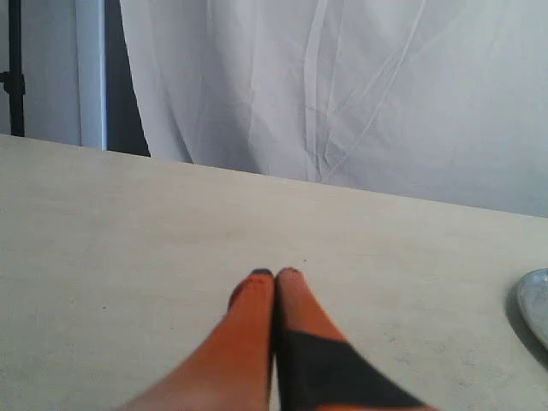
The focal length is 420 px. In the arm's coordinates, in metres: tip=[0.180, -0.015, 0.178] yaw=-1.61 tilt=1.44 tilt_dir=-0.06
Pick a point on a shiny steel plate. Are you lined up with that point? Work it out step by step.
Shiny steel plate: at (535, 301)
Spot straight below the gripper: below the picture
Gap right in the picture ≈ 0.300 m
Gap up in the picture ≈ 0.238 m
Picture right, in the arm's axes = (cos(yaw), sin(yaw)) = (cos(-1.61), sin(-1.61)) = (-0.039, -0.999)
Picture up, in the arm's axes = (-sin(yaw), cos(yaw)) = (0.999, -0.039)
Move = gap right × picture right + gap up × picture up = 0.300 × (-0.039, -0.999) + 0.238 × (0.999, -0.039) = (0.226, -0.309) m
Goal = tip + move = (0.180, -0.015) + (0.226, -0.309) = (0.406, -0.324) m
Length of the move = √(0.226² + (-0.309)²) = 0.383 m
Lined up (within 0.02 m)? 0.383 ≥ 0.02, so no
